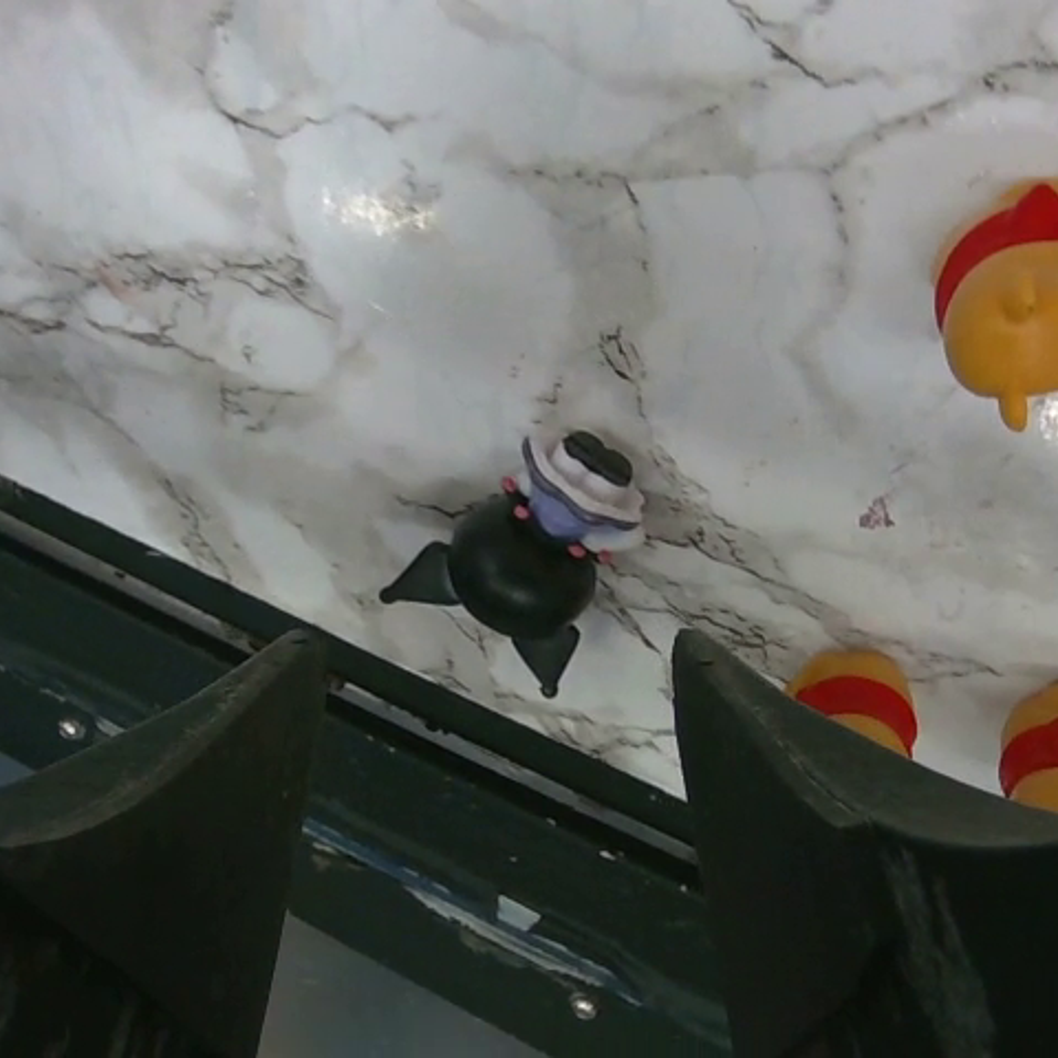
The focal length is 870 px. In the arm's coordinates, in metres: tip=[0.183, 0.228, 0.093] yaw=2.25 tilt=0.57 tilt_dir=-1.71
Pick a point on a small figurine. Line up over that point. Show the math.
Small figurine: pixel (1045, 281)
Where the gripper would land: (609, 510)
Gap right in the image: about 0.073 m
Gap up in the image: about 0.060 m
Image right, in the arm's axes = (cos(yaw), sin(yaw)) = (cos(2.25), sin(2.25)) = (-0.628, 0.778)
Image up, in the arm's axes = (-sin(yaw), cos(yaw)) = (-0.778, -0.628)
Move = gap right * image right + gap up * image up = 0.073 * (-0.628, 0.778) + 0.060 * (-0.778, -0.628) = (-0.093, 0.019) m
Target = tip + move = (0.183, 0.228) + (-0.093, 0.019) = (0.090, 0.247) m
Length of the move = sqrt((-0.093)^2 + 0.019^2) = 0.095 m
Already lined up (within 0.02 m)? 0.095 >= 0.02, so no
